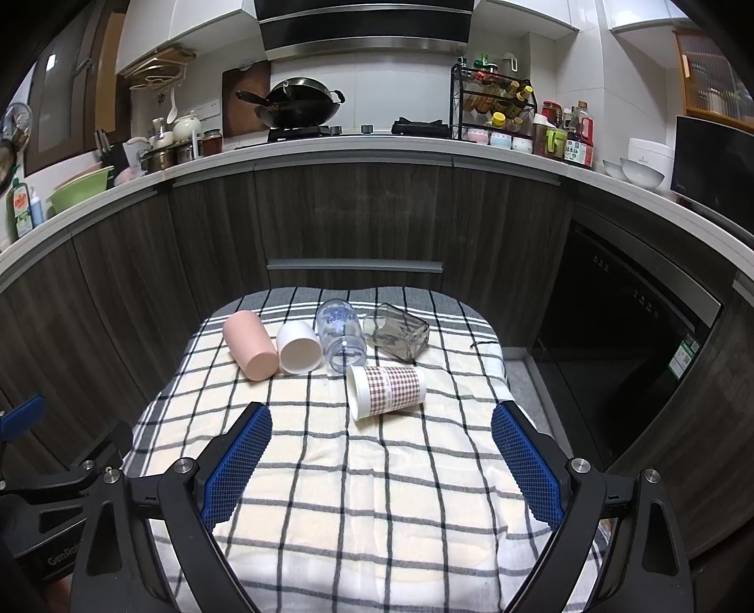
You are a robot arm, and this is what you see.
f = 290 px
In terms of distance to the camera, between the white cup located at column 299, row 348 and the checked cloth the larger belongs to the white cup.
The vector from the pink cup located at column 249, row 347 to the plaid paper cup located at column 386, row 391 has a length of 213 millimetres.
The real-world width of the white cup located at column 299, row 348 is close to 64 millimetres.
